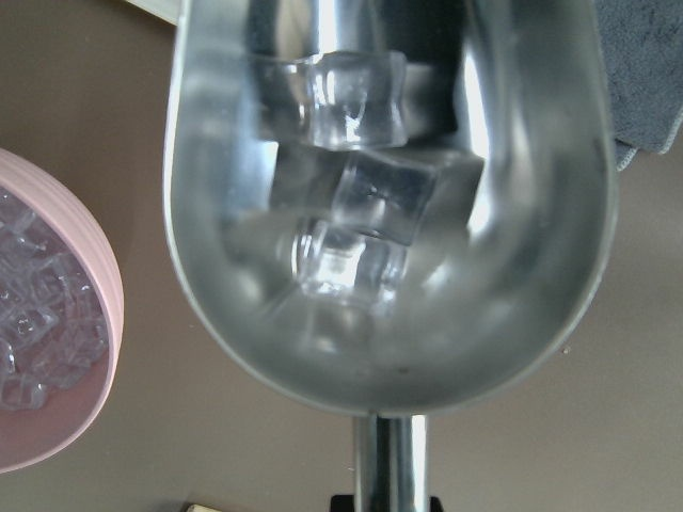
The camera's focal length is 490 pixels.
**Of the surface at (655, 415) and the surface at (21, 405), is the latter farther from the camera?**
No

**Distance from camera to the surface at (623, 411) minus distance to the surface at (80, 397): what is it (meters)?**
0.128 m

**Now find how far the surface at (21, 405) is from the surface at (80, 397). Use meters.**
0.046 m

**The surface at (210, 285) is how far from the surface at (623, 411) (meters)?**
0.417 m

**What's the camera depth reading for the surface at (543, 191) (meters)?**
0.193 m

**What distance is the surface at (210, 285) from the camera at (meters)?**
0.148 m

